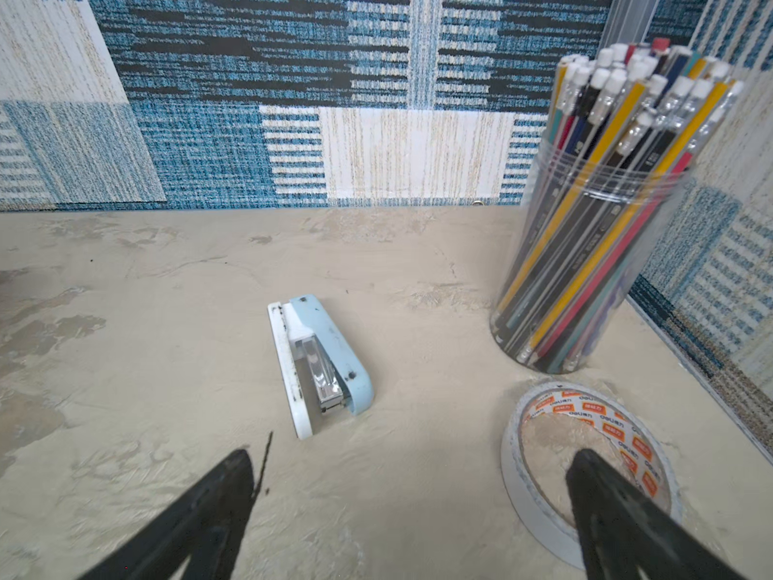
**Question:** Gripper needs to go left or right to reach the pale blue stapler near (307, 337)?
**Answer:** left

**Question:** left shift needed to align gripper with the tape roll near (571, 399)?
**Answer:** no

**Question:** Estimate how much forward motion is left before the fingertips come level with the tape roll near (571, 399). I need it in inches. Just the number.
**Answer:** 4.1

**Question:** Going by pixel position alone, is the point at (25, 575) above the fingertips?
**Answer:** no

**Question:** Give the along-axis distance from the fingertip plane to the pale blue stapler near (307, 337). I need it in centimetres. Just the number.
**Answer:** 13.3

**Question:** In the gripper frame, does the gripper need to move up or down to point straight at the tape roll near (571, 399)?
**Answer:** down

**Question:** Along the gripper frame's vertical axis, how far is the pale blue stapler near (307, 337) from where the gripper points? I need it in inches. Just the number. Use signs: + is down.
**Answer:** 1.9

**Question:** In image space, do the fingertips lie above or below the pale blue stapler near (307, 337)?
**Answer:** below

